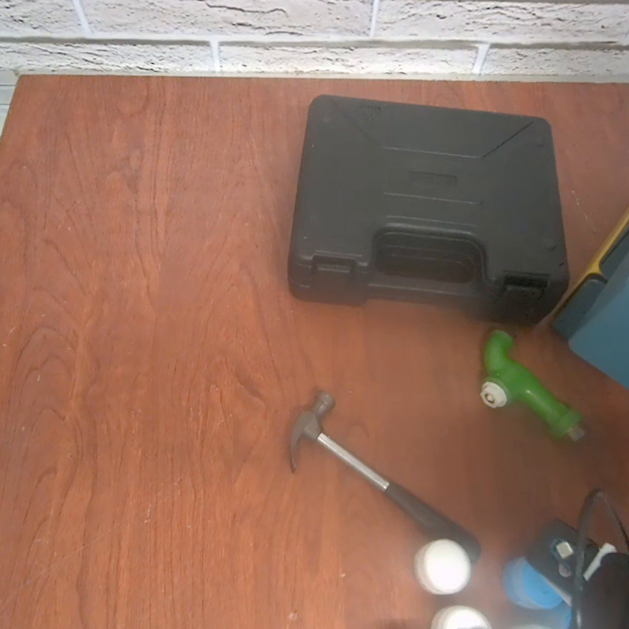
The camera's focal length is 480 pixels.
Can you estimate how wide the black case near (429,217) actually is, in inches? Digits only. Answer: 9.0
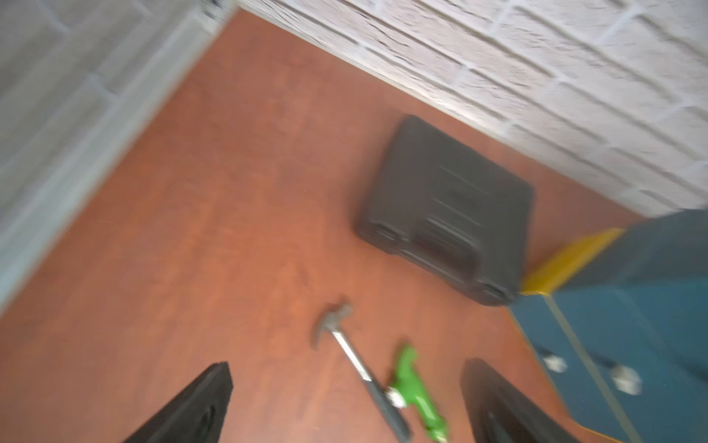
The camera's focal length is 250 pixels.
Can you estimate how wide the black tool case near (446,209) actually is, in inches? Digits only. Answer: 9.0
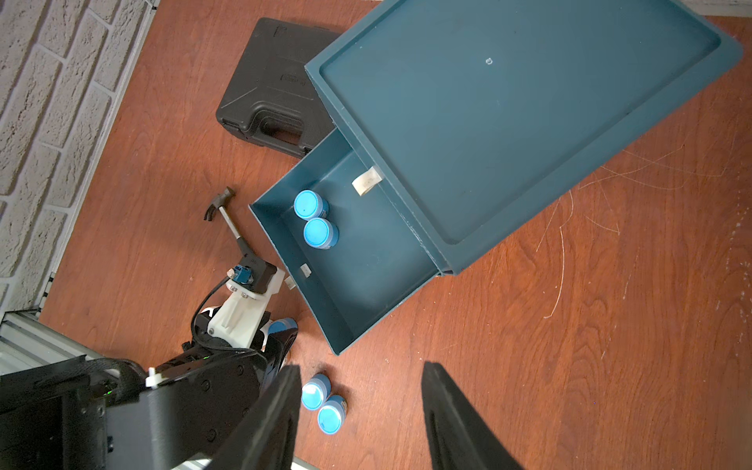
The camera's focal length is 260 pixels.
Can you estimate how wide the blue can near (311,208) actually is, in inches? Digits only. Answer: 1.7
